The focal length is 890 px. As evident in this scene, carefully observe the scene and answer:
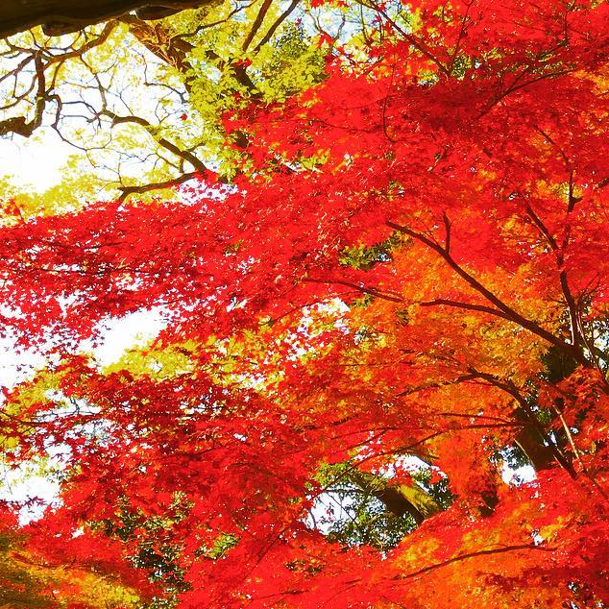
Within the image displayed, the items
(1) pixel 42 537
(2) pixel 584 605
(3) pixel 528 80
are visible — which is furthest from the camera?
(1) pixel 42 537

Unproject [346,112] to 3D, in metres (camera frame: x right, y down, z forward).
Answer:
(0.26, -1.24, 5.83)

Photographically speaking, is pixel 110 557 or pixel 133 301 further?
pixel 110 557

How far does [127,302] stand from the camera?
6.53 meters

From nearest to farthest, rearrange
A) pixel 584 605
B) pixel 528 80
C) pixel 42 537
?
pixel 528 80, pixel 584 605, pixel 42 537

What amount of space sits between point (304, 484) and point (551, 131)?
306 cm

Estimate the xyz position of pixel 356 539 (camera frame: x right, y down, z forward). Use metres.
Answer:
(0.84, 3.80, 14.55)

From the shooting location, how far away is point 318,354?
7.06 meters

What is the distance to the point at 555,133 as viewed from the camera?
640 centimetres

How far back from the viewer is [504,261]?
699cm

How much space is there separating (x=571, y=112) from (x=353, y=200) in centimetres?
157

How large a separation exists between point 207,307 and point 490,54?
8.34 feet

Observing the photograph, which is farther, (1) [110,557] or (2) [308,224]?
(1) [110,557]

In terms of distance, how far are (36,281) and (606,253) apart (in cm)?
416

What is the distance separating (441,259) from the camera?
7484 millimetres

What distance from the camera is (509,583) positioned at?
20.5 feet

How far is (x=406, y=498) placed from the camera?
39.2 ft

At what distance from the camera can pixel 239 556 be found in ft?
22.6

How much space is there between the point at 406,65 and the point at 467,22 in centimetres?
54

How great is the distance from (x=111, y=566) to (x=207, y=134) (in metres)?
5.89

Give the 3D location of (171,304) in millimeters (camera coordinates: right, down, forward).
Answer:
(-975, -3, 6490)

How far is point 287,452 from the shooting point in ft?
20.6

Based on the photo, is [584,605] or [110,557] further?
[110,557]
